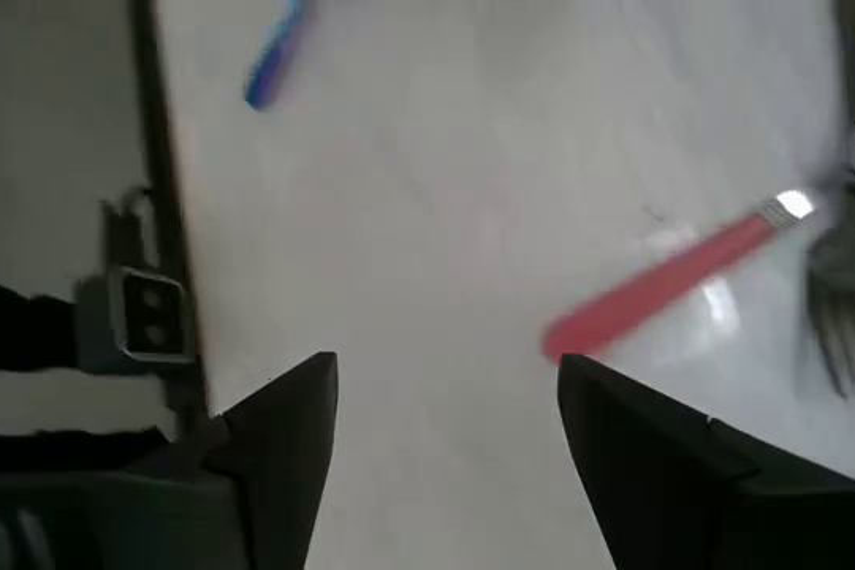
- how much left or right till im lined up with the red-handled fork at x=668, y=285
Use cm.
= 10.0 to the right
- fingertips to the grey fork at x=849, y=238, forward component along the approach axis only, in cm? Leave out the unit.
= 9.8
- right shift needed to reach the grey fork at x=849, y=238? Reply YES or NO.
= YES
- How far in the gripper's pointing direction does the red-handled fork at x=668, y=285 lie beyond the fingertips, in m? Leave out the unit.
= 0.104
